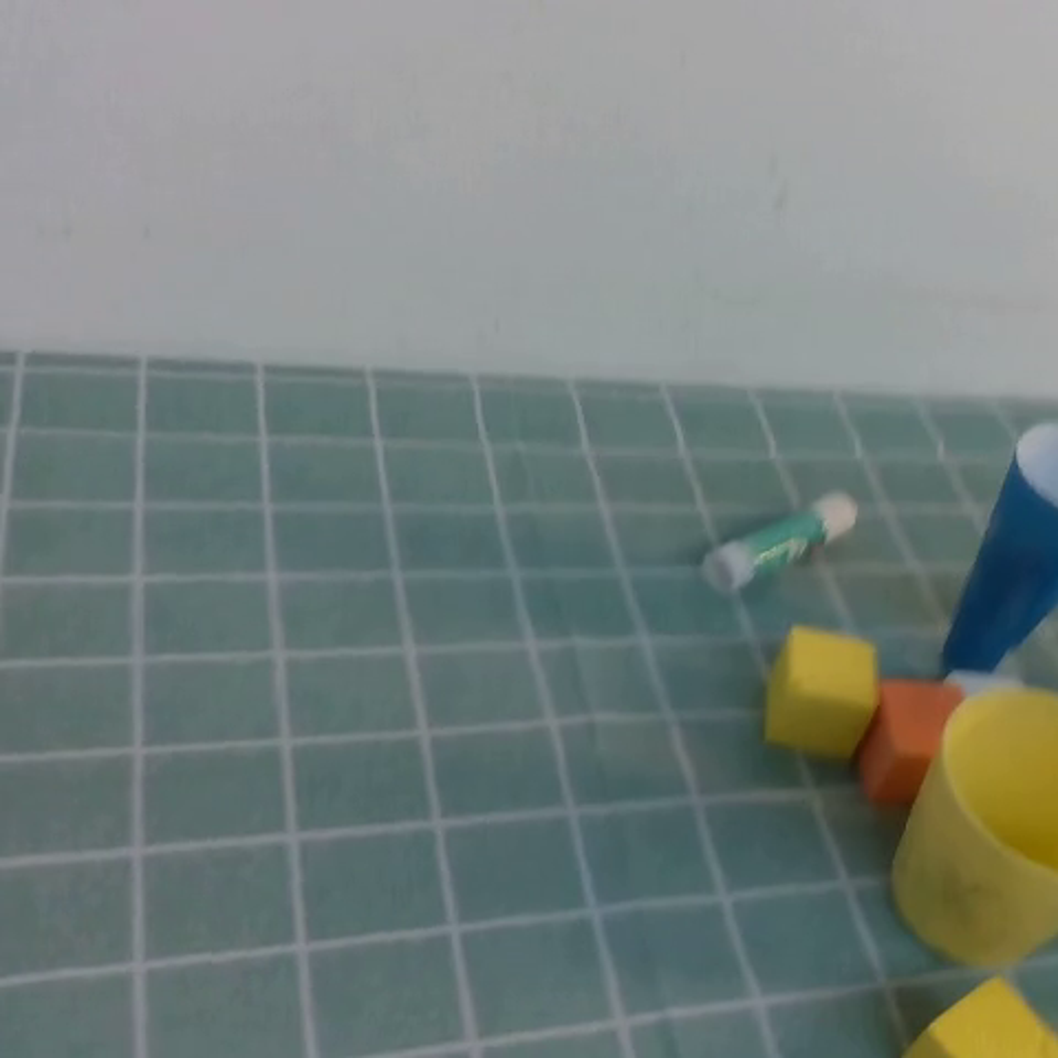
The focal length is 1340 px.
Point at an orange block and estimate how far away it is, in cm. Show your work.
Location: (904, 739)
Endpoints: (885, 803), (923, 681)
Apparent span = √((923 - 885)² + (803 - 681)²) = 128 px
Real span ≈ 5.0 cm
Distance = focal length × real span / apparent span = 1340 × 5.0 / 128 = 52.3 cm
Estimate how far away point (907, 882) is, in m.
0.486
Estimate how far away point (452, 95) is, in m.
0.570
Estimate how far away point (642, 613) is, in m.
0.580
